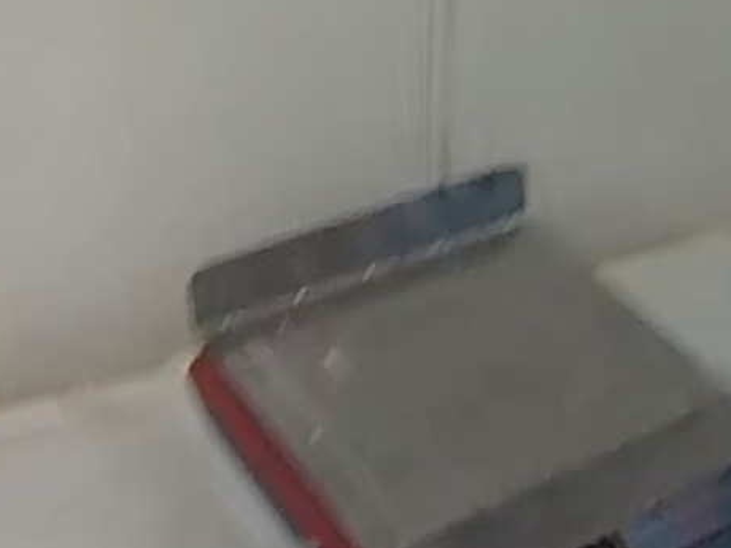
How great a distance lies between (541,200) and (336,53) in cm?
36.3

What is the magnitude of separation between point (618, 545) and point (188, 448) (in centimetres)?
33.8

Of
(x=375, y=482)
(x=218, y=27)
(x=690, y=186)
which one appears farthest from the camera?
(x=690, y=186)

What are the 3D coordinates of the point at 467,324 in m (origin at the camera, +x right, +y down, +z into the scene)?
(0.084, 0.043, 0.942)

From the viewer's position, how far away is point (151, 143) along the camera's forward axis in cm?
92.1

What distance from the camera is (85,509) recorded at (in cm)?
84.2

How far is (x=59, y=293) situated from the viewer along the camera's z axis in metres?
0.938

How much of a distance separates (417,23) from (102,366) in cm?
39.7

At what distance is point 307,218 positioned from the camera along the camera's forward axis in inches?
38.26

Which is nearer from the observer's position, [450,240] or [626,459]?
[626,459]

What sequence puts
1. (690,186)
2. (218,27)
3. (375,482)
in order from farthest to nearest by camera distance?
(690,186), (218,27), (375,482)

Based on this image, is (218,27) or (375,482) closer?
(375,482)

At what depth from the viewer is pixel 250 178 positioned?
0.951 metres

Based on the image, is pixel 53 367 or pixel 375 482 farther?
pixel 53 367

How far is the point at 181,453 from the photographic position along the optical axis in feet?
2.902

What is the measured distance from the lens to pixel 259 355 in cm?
86.9

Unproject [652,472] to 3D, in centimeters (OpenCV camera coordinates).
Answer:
(21.1, 14.9, 85.4)

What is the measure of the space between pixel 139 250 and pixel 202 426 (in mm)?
166

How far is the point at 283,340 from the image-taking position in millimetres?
884

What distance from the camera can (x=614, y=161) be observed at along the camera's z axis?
124.7 cm

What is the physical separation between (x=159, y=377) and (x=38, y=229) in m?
0.168

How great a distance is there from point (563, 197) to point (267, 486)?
0.527 m

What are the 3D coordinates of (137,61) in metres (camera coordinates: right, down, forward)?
(-0.186, -0.175, 0.894)
